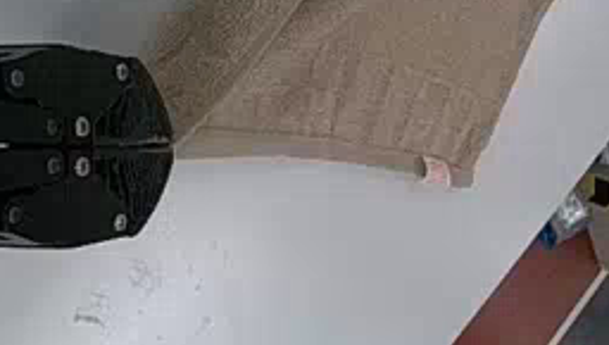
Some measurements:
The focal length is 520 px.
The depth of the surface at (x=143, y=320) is 0.311 m.
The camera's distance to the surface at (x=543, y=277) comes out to 2.418 m.
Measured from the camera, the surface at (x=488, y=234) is 0.474 m away.
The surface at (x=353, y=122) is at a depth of 0.332 m.
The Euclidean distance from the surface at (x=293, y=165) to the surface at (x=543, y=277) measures 2.438 m.
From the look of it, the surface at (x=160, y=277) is 0.309 m from the camera.
